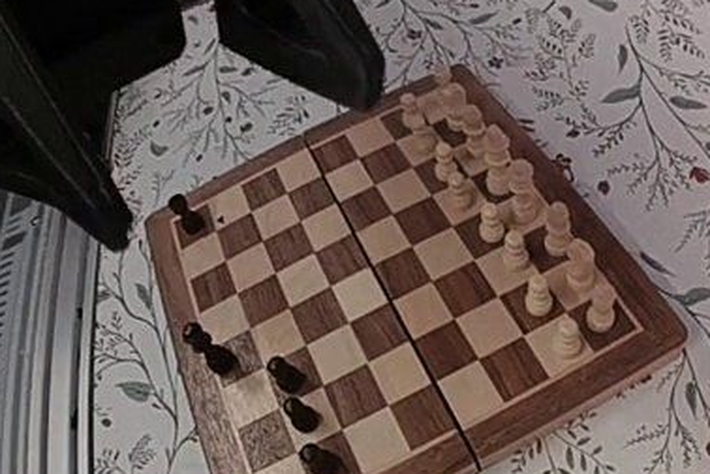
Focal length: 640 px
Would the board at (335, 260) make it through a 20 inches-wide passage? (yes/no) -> Yes.
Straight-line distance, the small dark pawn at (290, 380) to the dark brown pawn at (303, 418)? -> 1 inch.
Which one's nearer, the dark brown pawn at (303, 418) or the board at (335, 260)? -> The dark brown pawn.
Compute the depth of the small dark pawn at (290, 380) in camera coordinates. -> 15 inches.
